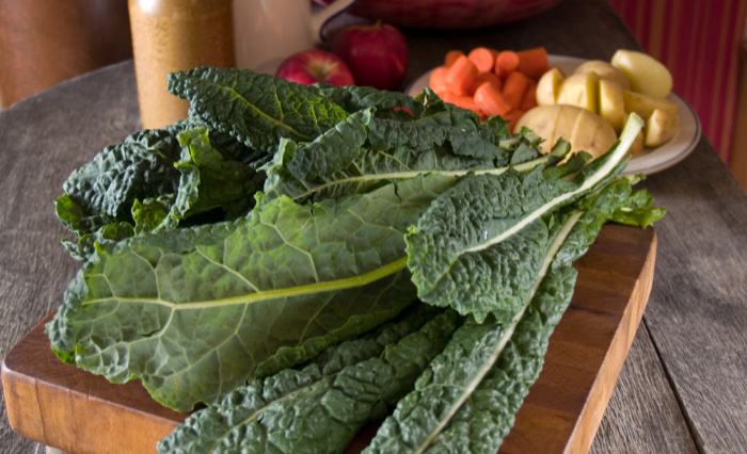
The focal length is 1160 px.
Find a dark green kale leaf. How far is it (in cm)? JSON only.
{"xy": [256, 106], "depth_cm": 80.7}
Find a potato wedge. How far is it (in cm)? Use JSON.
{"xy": [570, 128], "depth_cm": 102.9}
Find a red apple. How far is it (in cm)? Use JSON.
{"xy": [315, 68], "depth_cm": 119.0}
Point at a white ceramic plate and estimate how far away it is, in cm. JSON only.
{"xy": [645, 158], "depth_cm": 106.4}
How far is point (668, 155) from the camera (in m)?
1.07
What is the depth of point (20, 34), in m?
1.59
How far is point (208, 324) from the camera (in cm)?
74.2
